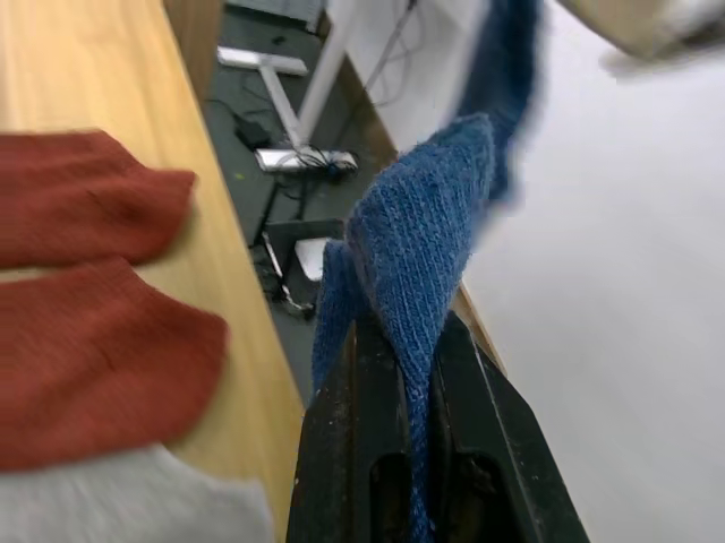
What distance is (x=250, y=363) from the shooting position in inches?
8.89

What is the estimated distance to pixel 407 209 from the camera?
0.257 ft

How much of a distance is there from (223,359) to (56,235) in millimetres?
104

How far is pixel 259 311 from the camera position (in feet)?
0.801

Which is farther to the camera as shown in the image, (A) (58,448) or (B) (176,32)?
(B) (176,32)

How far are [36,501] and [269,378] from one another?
102 mm

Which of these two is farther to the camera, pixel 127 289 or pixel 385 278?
pixel 127 289

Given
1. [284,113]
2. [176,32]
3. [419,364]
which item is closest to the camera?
[419,364]

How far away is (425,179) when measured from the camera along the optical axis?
0.080 m

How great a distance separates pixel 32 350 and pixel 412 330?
185 mm

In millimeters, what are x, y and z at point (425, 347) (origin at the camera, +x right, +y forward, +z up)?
(10, 71, -13)

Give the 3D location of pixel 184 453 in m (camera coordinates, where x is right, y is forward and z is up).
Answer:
(-0.078, 0.190, -0.080)

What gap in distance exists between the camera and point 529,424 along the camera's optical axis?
0.209 feet

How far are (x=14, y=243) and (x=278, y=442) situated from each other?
15.8 centimetres

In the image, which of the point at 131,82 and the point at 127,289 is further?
the point at 131,82

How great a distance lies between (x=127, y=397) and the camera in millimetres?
187

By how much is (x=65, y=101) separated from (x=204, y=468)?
0.239m

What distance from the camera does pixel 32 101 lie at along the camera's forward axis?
262mm

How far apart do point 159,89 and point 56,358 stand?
0.688ft

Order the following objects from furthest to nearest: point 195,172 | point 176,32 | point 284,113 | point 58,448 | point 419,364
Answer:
point 284,113 → point 176,32 → point 195,172 → point 58,448 → point 419,364

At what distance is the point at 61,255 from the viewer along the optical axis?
0.209 m

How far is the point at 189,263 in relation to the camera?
0.794ft

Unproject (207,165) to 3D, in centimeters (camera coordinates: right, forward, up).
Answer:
(-10.1, 28.5, 6.7)
